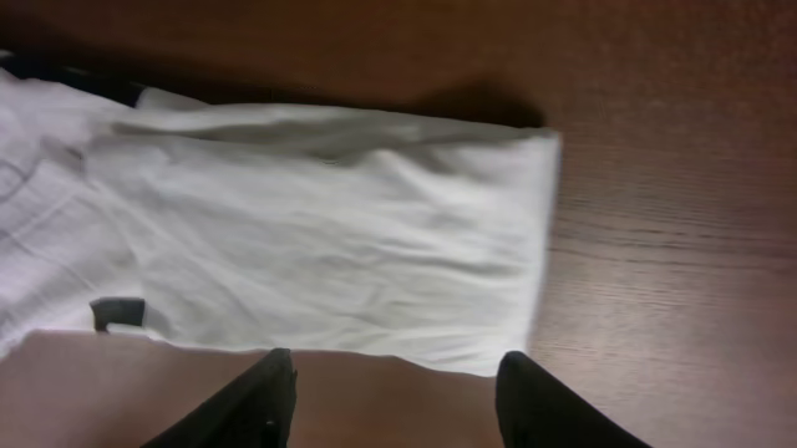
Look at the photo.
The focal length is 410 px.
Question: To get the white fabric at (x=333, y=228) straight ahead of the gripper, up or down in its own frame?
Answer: Down

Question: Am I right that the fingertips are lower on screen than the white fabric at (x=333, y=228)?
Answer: Yes

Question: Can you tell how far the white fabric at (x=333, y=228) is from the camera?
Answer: 233 mm

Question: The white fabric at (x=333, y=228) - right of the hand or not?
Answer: No

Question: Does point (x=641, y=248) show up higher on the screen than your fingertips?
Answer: Yes

